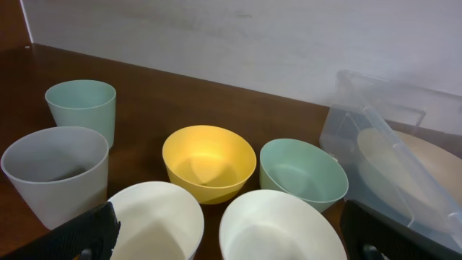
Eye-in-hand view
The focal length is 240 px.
Prompt: the yellow bowl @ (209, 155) less than 200 millimetres from the end effector fingertips
Return a boolean.
Response: false

